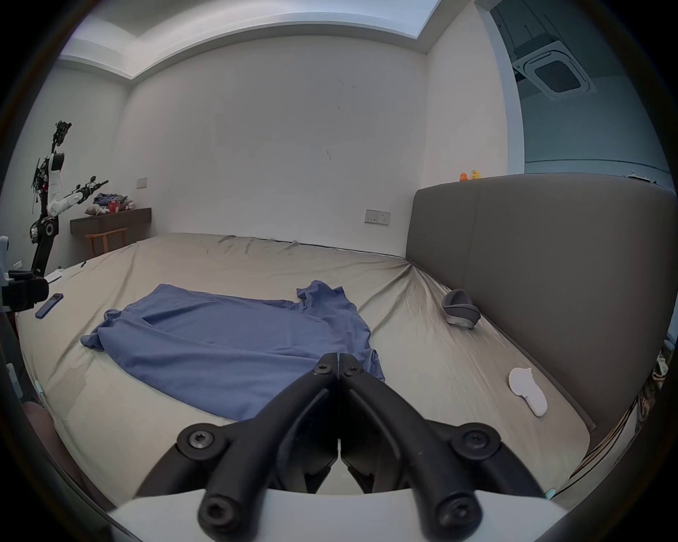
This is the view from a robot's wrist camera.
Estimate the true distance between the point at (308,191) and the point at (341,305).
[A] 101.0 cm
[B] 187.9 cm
A
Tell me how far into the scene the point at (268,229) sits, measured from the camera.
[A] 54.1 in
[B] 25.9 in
A
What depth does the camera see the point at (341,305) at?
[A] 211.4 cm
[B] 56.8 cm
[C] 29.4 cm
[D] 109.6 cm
B
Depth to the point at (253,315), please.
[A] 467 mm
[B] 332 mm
A
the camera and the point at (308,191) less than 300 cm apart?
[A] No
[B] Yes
B
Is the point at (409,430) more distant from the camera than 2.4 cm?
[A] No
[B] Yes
B
